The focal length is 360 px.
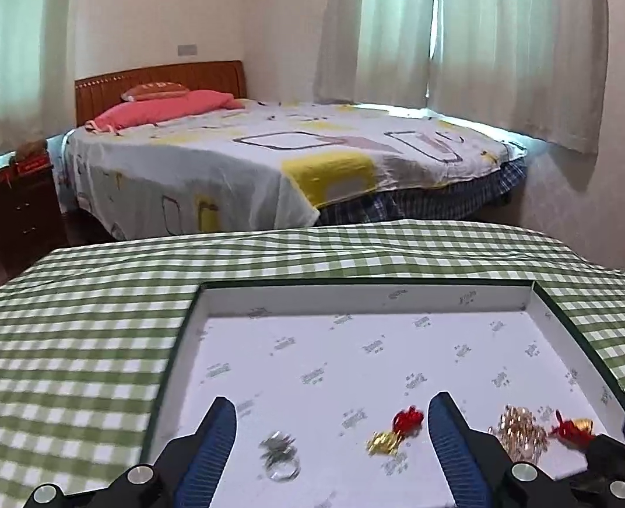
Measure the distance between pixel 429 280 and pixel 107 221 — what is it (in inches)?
55.09

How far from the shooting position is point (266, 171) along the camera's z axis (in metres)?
0.579

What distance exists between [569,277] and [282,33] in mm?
2566

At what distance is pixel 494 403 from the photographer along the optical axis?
0.723 feet

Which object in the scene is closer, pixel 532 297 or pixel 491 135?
pixel 532 297

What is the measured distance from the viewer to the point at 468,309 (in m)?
0.323

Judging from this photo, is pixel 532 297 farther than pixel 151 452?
Yes

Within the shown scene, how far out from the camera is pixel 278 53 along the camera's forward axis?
2355 mm

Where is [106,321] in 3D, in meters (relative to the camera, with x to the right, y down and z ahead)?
(-0.207, 0.059, 0.310)

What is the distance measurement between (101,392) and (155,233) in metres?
0.798

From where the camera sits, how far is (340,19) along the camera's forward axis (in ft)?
5.935

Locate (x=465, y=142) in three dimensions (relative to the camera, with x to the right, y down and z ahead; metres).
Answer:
(0.578, -0.451, 1.254)

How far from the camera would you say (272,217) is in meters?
0.584

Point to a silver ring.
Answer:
[280, 455]

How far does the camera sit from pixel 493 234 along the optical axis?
545 millimetres

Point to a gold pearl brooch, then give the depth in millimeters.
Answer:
[521,433], 186 millimeters

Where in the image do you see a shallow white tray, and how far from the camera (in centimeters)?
(362, 301), 31.7 centimeters

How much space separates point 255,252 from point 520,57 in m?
1.567

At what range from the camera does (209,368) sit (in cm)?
25.5

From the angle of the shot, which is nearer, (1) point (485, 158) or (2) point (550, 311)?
(2) point (550, 311)
